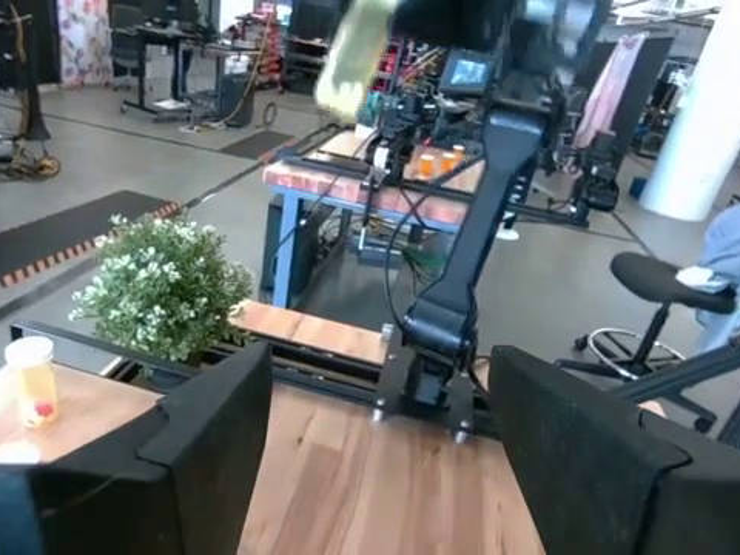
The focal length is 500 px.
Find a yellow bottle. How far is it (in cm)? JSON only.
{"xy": [28, 353], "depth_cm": 33.4}
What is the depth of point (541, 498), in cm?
8.5
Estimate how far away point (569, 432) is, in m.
0.076
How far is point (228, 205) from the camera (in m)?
3.538
